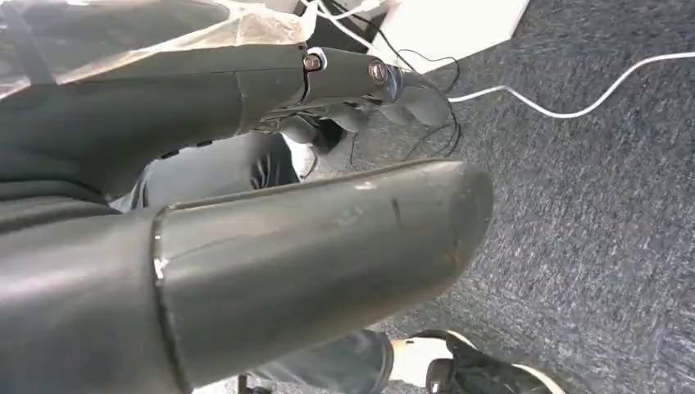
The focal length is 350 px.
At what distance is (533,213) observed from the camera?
649 millimetres

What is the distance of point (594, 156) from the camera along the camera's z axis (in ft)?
1.99

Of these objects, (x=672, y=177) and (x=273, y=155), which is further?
(x=273, y=155)

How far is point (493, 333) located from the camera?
613 mm

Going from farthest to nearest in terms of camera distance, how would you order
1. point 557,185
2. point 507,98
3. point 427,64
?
point 427,64 → point 507,98 → point 557,185

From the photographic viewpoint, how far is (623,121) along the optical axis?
1.936 feet

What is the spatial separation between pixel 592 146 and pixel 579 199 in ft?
0.33

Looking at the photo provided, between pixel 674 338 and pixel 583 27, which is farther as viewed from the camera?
pixel 583 27

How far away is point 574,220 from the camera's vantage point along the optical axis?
23.20 inches

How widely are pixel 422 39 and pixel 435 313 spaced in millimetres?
866

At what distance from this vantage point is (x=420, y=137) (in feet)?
3.21

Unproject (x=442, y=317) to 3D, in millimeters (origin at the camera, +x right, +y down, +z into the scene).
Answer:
(177, 237, 703)

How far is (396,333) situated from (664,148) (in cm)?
58.4

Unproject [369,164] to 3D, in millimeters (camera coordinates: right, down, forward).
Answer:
(49, -108, 1101)

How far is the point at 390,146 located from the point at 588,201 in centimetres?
57.9

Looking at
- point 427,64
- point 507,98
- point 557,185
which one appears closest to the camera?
point 557,185

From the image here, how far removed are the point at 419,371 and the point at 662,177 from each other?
1.546 ft

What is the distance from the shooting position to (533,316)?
57.7cm

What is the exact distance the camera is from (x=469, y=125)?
2.806ft

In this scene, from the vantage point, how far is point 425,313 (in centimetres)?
73.4

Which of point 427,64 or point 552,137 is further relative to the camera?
point 427,64

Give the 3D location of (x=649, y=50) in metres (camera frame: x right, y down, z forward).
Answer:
(0.514, -0.258, 0.603)

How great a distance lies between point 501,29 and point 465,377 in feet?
2.65
